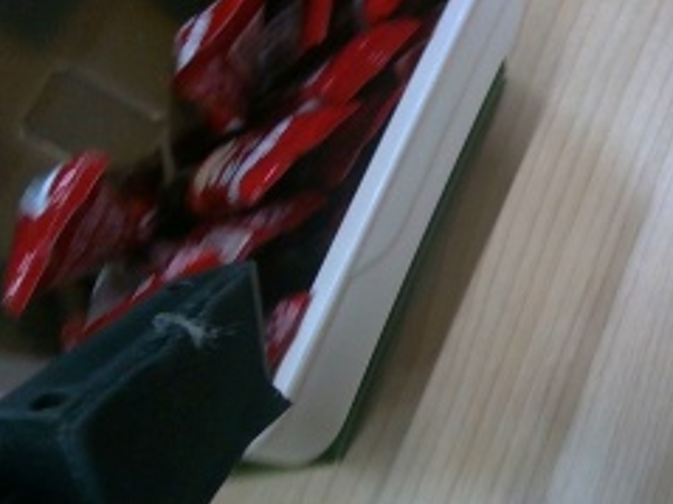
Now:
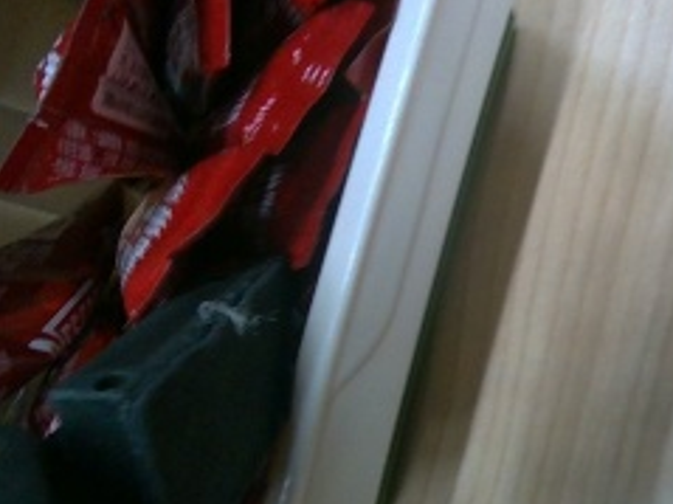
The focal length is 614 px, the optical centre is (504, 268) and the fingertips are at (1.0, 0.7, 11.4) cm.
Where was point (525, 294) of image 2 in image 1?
[489, 271]
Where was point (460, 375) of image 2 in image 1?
[427, 333]
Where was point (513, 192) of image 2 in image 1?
[488, 196]
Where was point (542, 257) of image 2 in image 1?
[505, 245]
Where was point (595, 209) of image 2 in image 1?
[551, 212]
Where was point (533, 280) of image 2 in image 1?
[497, 261]
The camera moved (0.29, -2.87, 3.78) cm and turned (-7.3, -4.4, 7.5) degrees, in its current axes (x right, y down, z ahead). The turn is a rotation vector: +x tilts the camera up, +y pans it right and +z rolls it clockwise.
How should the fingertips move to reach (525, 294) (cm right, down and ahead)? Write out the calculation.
Same point in image 1: (489, 271)
Lens distortion: small
Corrected for the turn = (489, 271) rotated by (7.3, 4.4, -7.5) degrees = (532, 191)
Parallax in y = 191 - 294 = -103 px
Pixels from centre = 191 - 268 = -77 px
Depth = (focal length * move down - pixels from centre * move ahead) / parallax = (614 * (-2.87) - (-77) * 3.78) / (-103) = (-1762.18 - (-291.06)) / (-103) = -1471.12 / (-103) = 14.3 cm
Right of the camera = (x - centre x) * depth / focal length = (525 - 504) * 14.3 / 614 = 0.5 cm
Down from the camera = (y - centre y) * depth / focal length = (294 - 268) * 14.3 / 614 = 0.6 cm
From the fingertips = (right, down, depth) - fingertips = (0.5, 0.6, 14.3) - (1.0, 0.7, 11.4) = (-0.5, -0.1, 2.9) cm
Between the fingers? no
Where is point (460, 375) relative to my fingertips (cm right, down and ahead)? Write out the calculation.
Same point in image 1: (427, 333)
Lens distortion: small
Corrected for the turn = (427, 333) rotated by (7.3, 4.4, -7.5) degrees = (479, 261)
Parallax in y = 261 - 375 = -114 px
Pixels from centre = 261 - 268 = -7 px
Depth = (focal length * move down - pixels from centre * move ahead) / parallax = (614 * (-2.87) - (-7) * 3.78) / (-114) = (-1762.18 - (-26.46)) / (-114) = -1735.72 / (-114) = 15.2 cm
Right of the camera = (x - centre x) * depth / focal length = (460 - 504) * 15.2 / 614 = -1.1 cm
Down from the camera = (y - centre y) * depth / focal length = (375 - 268) * 15.2 / 614 = 2.6 cm
From the fingertips = (right, down, depth) - fingertips = (-1.1, 2.6, 15.2) - (1.0, 0.7, 11.4) = (-2.1, 1.9, 3.8) cm
Between the fingers? no
